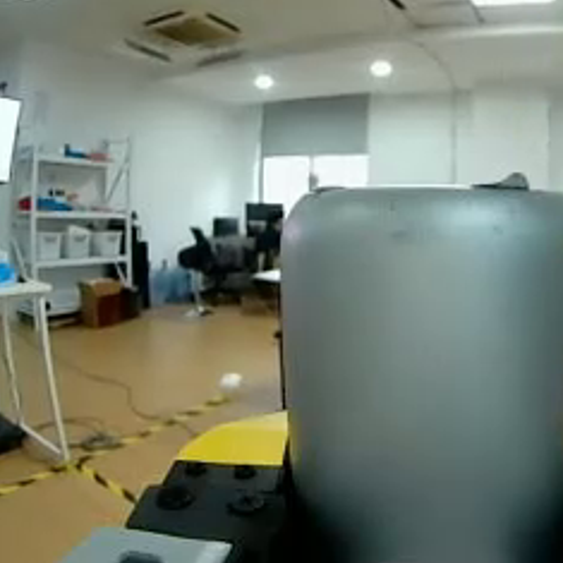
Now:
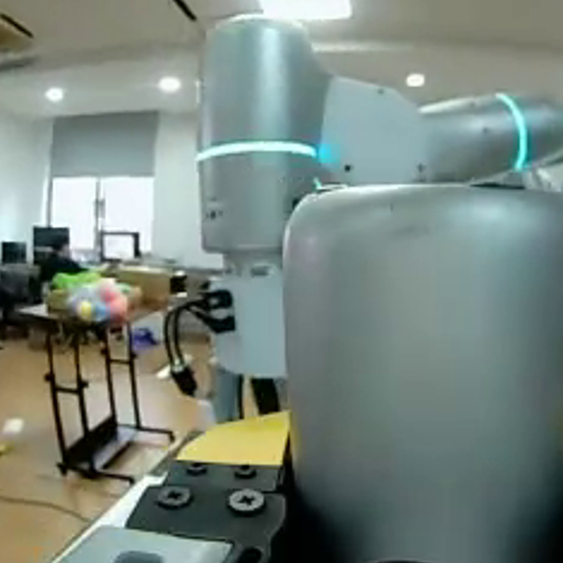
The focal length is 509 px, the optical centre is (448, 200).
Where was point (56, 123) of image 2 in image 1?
[265, 108]
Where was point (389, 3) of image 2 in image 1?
out of view
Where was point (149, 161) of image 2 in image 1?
[363, 140]
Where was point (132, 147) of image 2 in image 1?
[345, 127]
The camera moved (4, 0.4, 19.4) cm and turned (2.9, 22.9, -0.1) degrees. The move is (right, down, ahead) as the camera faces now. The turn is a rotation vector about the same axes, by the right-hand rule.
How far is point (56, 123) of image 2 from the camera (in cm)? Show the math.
Match in image 1: (265, 108)
Lens distortion: too large to triangulate
Estimated depth ≈ 426.3 cm
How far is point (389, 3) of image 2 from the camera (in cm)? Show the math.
Match in image 1: out of view, so can't triangulate
Estimated depth ≈ 323.9 cm
